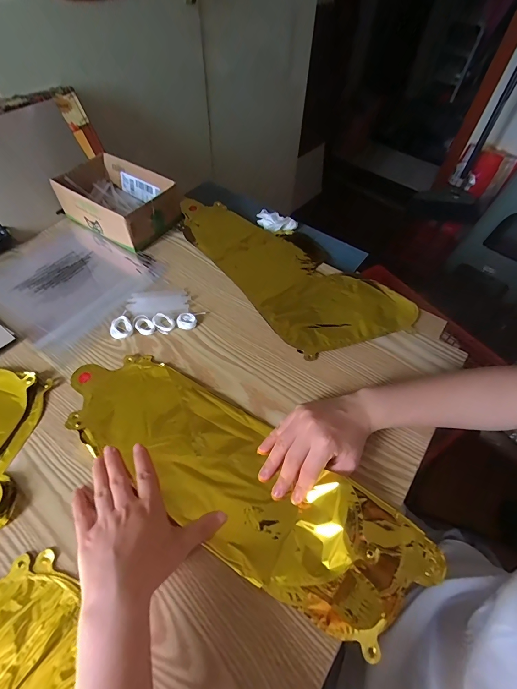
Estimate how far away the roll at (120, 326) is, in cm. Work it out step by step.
Endpoints: (121, 315), (121, 339)
Real size ≈ 3.4 cm
Size in the image = 339 - 315 = 24 px
Focal length ≈ 320 px
Distance = focal length · real size / size in the image = 320 · 3.4 / 24 = 45.3 cm
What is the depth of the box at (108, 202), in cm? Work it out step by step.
Endpoints: (51, 178), (164, 233)
Real size ≈ 22.9 cm
Size in the image = √((164 - 51)² + (233 - 178)²) = 126 px
Distance = focal length · real size / size in the image = 320 · 22.9 / 126 = 58.2 cm
